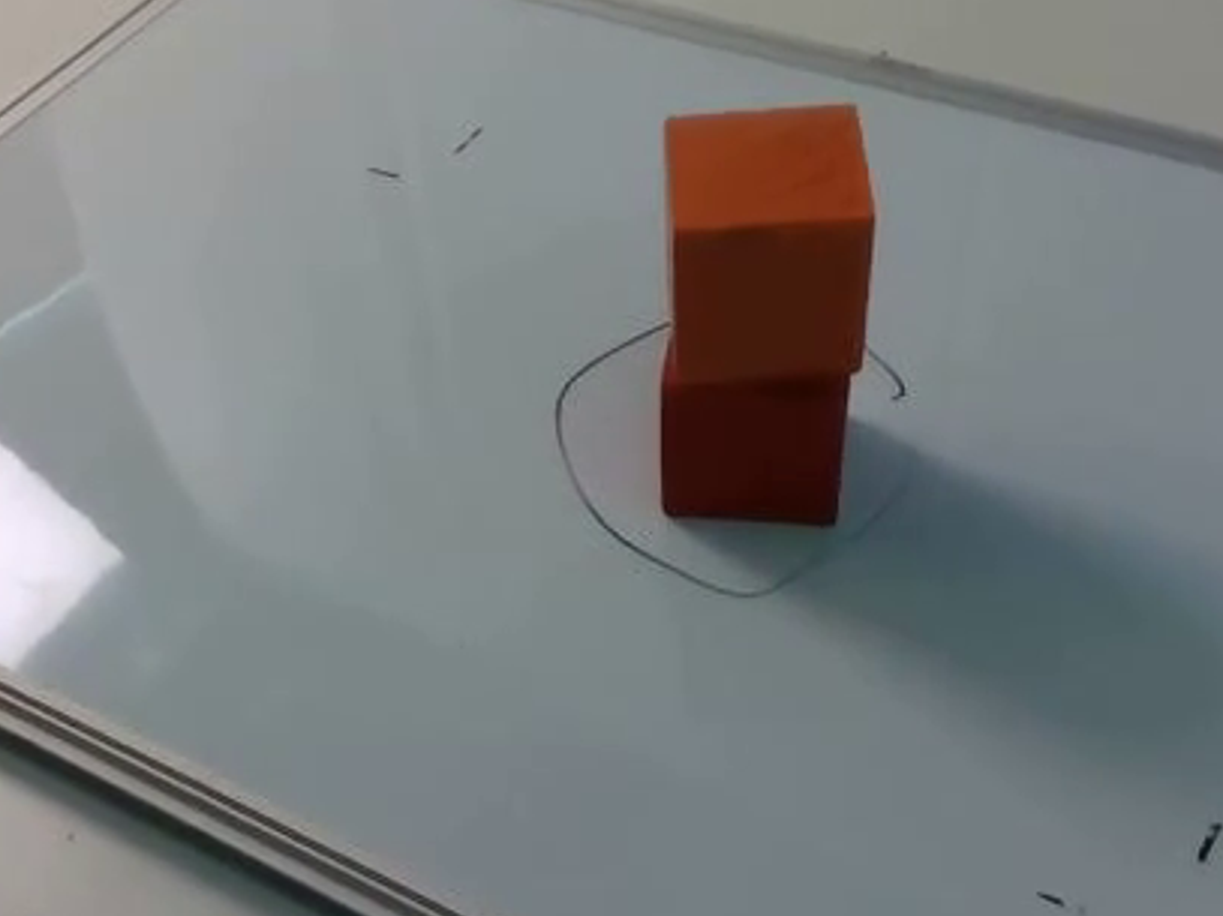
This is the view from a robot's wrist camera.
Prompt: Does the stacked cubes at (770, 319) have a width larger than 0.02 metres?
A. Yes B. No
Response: A. Yes

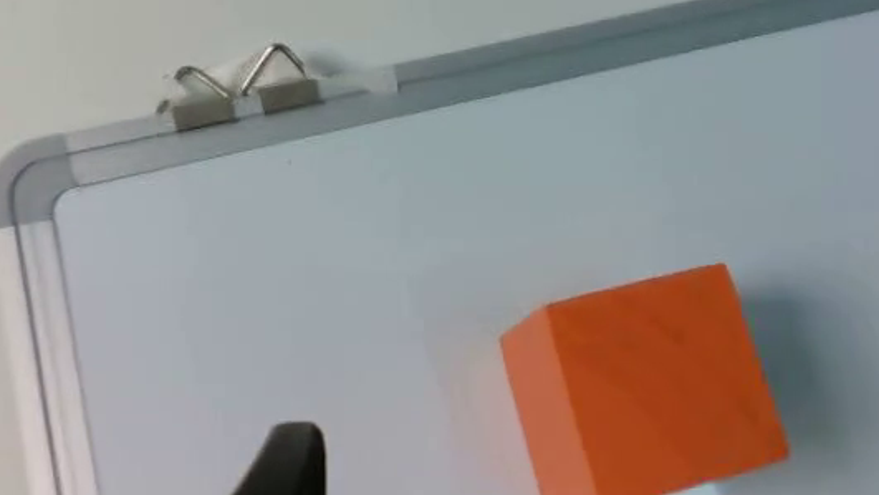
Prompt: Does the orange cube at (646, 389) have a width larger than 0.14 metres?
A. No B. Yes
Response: A. No

